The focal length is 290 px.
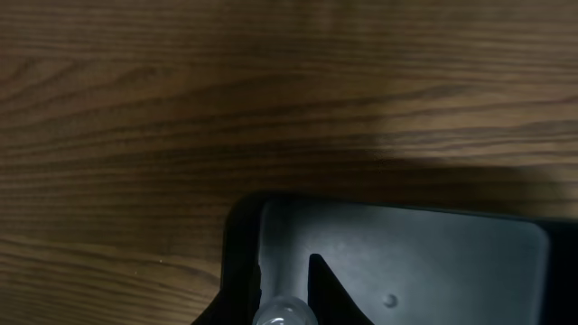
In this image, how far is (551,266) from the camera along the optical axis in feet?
0.54

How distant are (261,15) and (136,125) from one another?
107 mm

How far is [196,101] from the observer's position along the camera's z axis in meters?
0.19

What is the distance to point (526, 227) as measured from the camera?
0.17m

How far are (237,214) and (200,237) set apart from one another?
3.0 centimetres

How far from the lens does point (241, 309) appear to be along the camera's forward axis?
2.73 inches

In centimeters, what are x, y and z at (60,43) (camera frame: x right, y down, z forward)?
(-15.0, -8.1, 19.6)

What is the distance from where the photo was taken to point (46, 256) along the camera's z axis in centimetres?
20.1

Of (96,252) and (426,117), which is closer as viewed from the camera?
(426,117)

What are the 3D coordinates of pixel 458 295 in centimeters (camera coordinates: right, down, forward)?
(10.4, 7.8, 17.1)

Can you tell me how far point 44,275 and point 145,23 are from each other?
0.611 ft

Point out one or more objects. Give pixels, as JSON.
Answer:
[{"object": "test tube", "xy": [284, 313]}]

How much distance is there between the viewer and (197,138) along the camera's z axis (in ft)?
0.61

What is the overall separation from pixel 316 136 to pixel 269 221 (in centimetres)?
5.9

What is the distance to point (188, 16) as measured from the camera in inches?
7.34

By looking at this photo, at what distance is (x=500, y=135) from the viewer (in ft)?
0.55

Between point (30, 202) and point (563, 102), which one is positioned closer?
point (563, 102)
